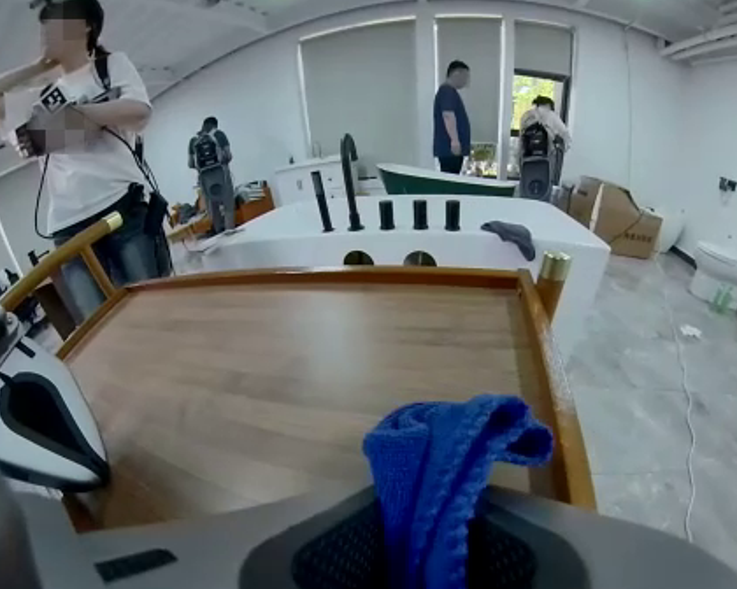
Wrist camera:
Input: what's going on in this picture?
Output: a knitted cloth is held over a wooden tray-like surface with raised edges, while a few people stand around a bright room with bathtubs and a toilet.
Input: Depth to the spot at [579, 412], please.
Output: About 72.0 centimetres.
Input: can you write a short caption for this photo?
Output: a gripper's view of a wooden tray in a busy room with bathtubs and several people.
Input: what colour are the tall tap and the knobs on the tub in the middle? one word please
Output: black
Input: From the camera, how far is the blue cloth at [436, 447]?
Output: About 7.0 centimetres.
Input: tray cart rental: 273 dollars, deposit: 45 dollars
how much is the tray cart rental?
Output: the tray cart rental is 273 dollars.
